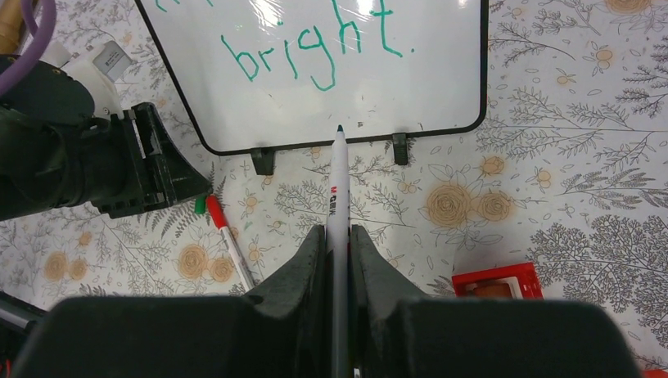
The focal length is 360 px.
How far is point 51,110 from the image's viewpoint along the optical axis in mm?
217

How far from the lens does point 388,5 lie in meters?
0.281

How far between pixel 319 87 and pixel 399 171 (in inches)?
4.49

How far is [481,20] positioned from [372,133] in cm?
13.4

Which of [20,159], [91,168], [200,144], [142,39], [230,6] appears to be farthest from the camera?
[142,39]

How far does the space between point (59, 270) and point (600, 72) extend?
2.178 ft

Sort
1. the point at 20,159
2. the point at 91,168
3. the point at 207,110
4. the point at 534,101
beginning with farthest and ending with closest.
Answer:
the point at 207,110
the point at 534,101
the point at 91,168
the point at 20,159

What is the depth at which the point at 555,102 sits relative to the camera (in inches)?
12.96

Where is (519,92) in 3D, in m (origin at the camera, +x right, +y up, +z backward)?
(0.182, 0.094, -0.342)

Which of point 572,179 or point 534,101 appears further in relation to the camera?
point 534,101

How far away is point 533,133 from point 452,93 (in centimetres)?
9.1

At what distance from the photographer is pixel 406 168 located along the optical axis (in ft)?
1.177

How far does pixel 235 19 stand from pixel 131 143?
0.143 metres

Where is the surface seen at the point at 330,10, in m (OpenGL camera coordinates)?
(-0.003, 0.148, -0.293)

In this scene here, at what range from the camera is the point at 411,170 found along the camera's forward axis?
1.170 feet

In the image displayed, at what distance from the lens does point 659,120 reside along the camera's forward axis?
11.80 inches

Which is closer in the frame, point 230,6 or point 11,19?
point 230,6

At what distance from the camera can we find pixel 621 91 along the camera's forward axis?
1.030 ft

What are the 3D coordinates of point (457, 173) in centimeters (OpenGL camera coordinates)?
(12.0, 1.5, -34.2)

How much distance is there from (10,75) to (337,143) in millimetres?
191

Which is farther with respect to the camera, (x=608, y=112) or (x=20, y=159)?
(x=608, y=112)

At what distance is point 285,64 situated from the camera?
328 mm

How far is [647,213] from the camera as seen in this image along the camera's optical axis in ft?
0.941
